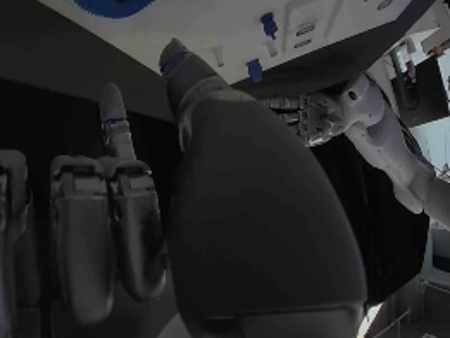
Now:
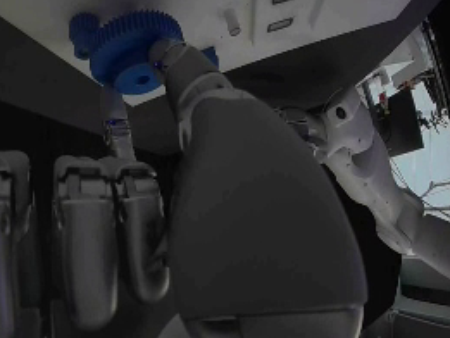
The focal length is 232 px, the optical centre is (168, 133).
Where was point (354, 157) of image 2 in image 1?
[368, 129]
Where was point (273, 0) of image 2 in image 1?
[297, 34]
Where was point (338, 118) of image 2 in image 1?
[351, 99]
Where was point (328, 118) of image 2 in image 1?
[343, 98]
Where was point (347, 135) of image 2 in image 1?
[359, 112]
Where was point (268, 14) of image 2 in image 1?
[294, 40]
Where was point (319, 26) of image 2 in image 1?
[331, 37]
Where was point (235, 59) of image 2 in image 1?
[272, 63]
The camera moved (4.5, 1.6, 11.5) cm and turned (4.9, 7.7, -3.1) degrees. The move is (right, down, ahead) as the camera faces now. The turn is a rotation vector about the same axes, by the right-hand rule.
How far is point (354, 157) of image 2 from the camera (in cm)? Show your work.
Match in image 1: (368, 129)
Lens distortion: too large to triangulate
Depth by eye ≈ 31.5 cm
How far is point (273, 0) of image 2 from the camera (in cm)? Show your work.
Match in image 1: (297, 34)
Lens distortion: too large to triangulate
Depth by eye ≈ 16.0 cm
